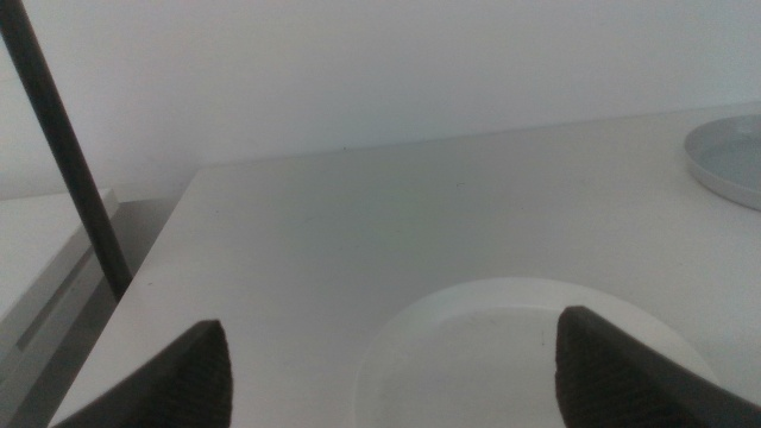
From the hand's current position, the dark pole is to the left.
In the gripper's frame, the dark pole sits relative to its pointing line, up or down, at 4 cm up.
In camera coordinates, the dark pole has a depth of 36 cm.
